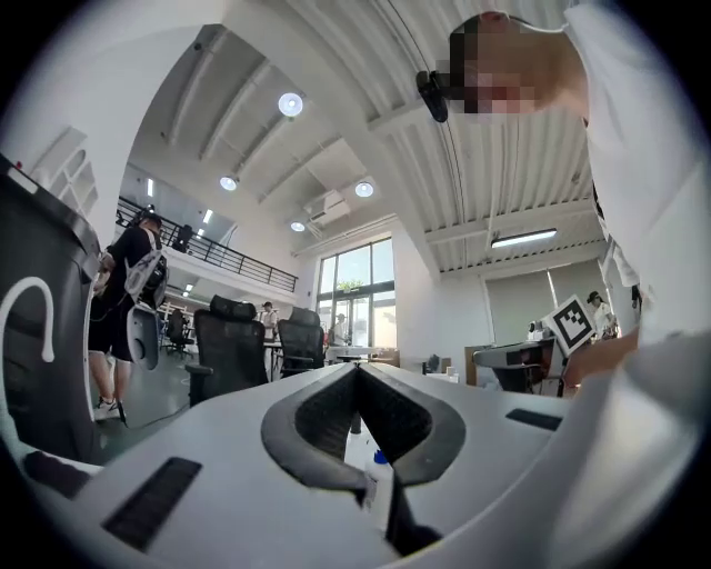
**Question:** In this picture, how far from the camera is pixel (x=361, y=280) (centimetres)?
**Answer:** I'd estimate 582.4 cm.

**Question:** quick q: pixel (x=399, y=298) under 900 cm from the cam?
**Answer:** Yep

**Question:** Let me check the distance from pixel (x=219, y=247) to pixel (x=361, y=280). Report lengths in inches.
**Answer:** Just about 197.4 in.

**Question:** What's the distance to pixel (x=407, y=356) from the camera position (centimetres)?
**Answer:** Approximately 402.0 cm.

